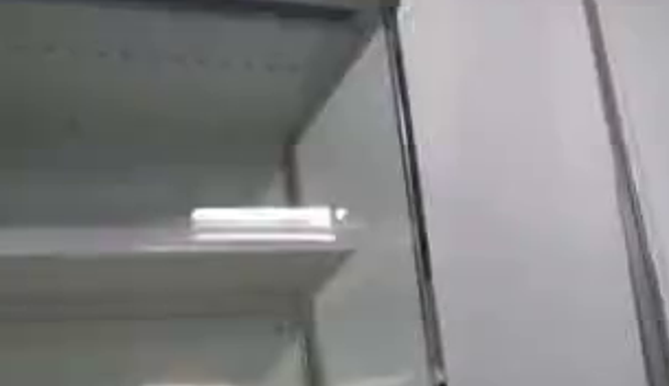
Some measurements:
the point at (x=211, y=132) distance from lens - 1.53 m.
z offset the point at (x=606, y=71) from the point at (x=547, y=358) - 0.38 m.
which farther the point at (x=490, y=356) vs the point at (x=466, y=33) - The point at (x=466, y=33).
